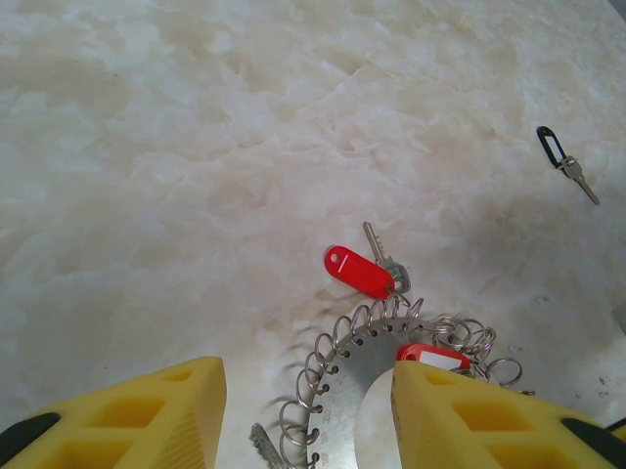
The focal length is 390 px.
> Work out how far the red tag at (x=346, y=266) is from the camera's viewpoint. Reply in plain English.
Along the camera's viewing axis, the red tag at (x=346, y=266) is 241mm out.
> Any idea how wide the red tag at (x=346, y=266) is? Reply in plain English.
Edge to edge, the red tag at (x=346, y=266) spans 20mm.
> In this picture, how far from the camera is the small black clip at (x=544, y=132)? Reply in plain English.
From the viewpoint of this photo, the small black clip at (x=544, y=132) is 371mm away.
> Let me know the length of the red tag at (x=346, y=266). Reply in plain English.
Measured end to end, the red tag at (x=346, y=266) is approximately 49mm.
